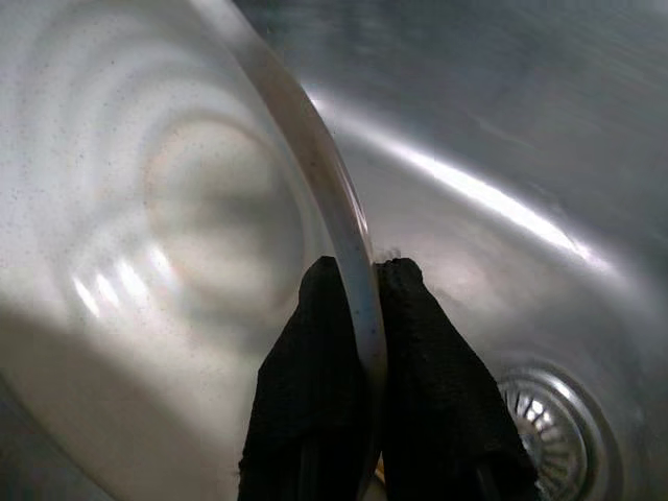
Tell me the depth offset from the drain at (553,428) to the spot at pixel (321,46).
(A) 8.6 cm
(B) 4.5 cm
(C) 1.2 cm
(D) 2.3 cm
(B)
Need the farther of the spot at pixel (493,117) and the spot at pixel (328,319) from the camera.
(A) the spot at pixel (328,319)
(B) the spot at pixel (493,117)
(B)
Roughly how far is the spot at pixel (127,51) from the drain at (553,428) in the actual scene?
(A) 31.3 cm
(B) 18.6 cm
(A)
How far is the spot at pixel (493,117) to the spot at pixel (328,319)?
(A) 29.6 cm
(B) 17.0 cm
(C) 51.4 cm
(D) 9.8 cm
(A)
